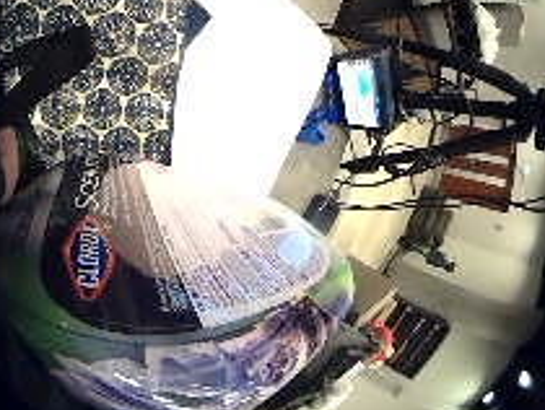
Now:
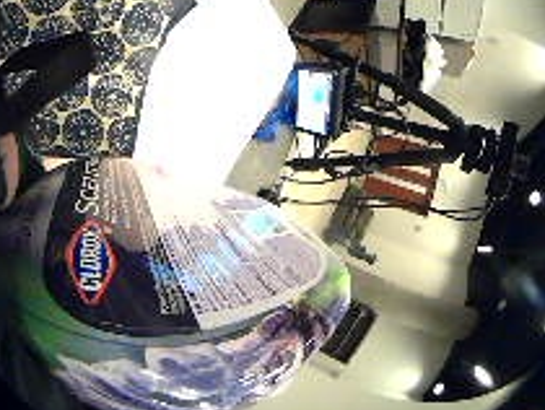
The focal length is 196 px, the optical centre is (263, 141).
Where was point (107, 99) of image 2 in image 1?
[140, 116]
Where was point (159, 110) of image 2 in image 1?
[191, 123]
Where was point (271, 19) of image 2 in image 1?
[296, 17]
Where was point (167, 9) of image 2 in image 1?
[178, 26]
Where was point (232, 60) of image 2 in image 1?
[260, 64]
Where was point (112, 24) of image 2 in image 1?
[129, 49]
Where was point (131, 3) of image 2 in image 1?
[141, 28]
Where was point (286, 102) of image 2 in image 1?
[330, 99]
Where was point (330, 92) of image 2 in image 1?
[374, 79]
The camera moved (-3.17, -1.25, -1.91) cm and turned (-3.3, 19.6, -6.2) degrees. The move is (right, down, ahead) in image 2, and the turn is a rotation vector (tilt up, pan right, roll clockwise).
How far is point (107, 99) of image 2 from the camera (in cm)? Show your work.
Match in image 1: (140, 116)
Lens distortion: too large to triangulate
Estimated depth ≈ 13.8 cm
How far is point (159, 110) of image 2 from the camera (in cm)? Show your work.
Match in image 1: (191, 123)
Lens distortion: too large to triangulate
Estimated depth ≈ 19.0 cm
